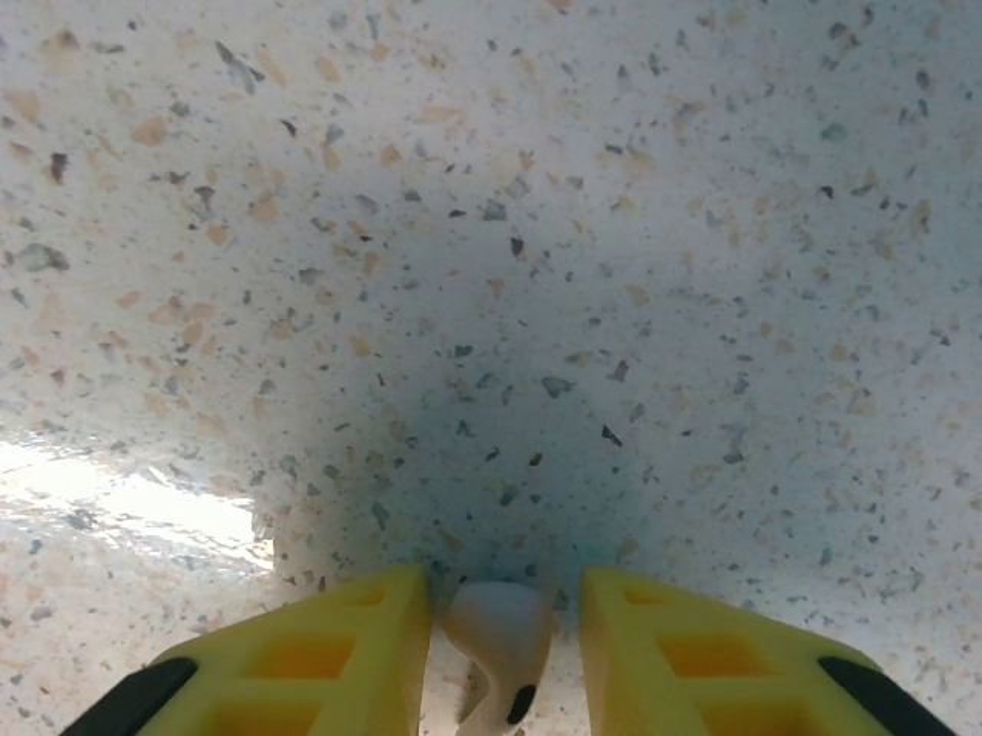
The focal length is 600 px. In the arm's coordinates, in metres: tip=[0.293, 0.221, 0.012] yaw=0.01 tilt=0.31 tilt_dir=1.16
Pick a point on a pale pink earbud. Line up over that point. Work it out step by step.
Pale pink earbud: pixel (499, 621)
Going straight down, the gripper lands at: (502, 597)
Offset right in the image ≈ -0.001 m
Offset up in the image ≈ -0.001 m
Image right, in the arm's axes = (cos(yaw), sin(yaw)) = (cos(0.01), sin(0.01)) = (1.000, 0.010)
Image up, in the arm's axes = (-sin(yaw), cos(yaw)) = (-0.010, 1.000)
Move = offset right × image right + offset up × image up = -0.001 × (1.000, 0.010) + (-0.001) × (-0.010, 1.000) = (-0.001, -0.001) m
Target = tip + move = (0.293, 0.221) + (-0.001, -0.001) = (0.292, 0.220) m
Distance to move = √((-0.001)² + (-0.001)²) = 0.001 m
Already lined up (within 0.02 m)? 0.001 < 0.02, so yes
